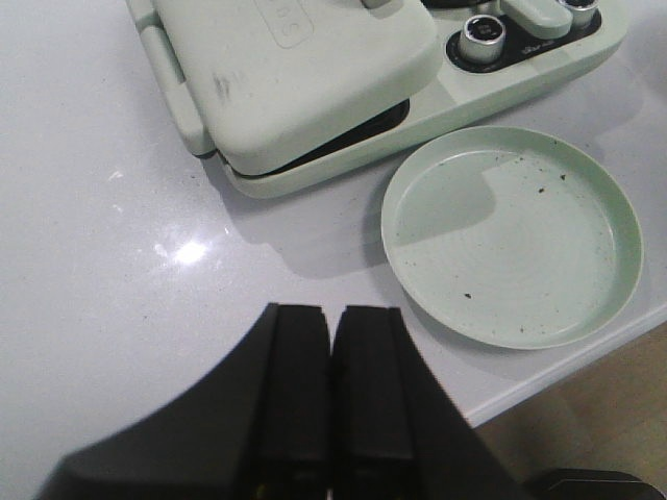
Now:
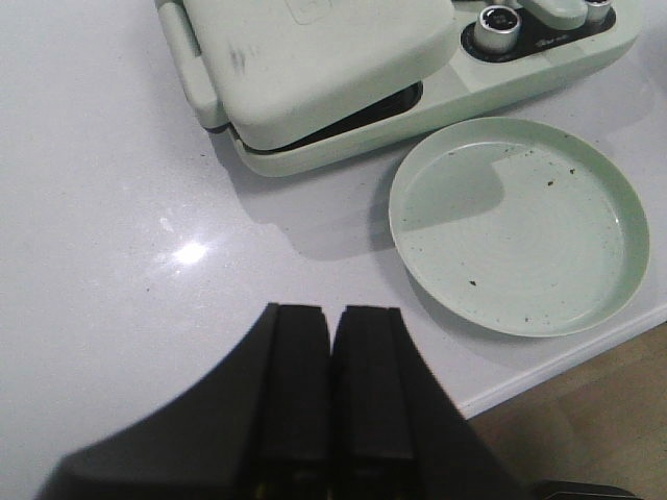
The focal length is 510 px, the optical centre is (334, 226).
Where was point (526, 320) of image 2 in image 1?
[522, 331]
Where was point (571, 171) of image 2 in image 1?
[562, 177]
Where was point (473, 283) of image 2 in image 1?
[468, 296]
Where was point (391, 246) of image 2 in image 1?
[384, 262]
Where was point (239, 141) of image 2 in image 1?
[228, 166]
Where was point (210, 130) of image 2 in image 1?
[198, 156]
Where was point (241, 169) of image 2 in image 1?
[232, 190]
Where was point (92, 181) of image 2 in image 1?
[84, 209]
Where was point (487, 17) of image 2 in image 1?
[471, 26]
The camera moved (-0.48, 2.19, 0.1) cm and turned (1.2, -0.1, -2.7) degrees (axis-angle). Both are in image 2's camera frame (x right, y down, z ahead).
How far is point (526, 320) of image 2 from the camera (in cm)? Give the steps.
Same point in image 1: (522, 331)
Lens distortion: small
Without the rotation = (522, 331) rotated by (-1.2, 0.1, 2.7) degrees = (518, 351)
Parallax in y = 351 - 320 = 31 px
Pixels from centre = 351 - 226 = 125 px
Depth = (focal length * move down - pixels from centre * move ahead) / parallax = (510 * 2.19 - 125 * 0.1) / 31 = (1116.9 - 12.5) / 31 = 1104.4 / 31 = 35.6 cm
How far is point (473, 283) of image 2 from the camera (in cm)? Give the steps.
Same point in image 1: (468, 296)
Lens distortion: small
Without the rotation = (468, 296) rotated by (-1.2, 0.1, 2.7) degrees = (466, 313)
Parallax in y = 313 - 283 = 30 px
Pixels from centre = 313 - 226 = 87 px
Depth = (focal length * move down - pixels from centre * move ahead) / parallax = (510 * 2.19 - 87 * 0.1) / 30 = (1116.9 - 8.7) / 30 = 1108.2 / 30 = 36.9 cm
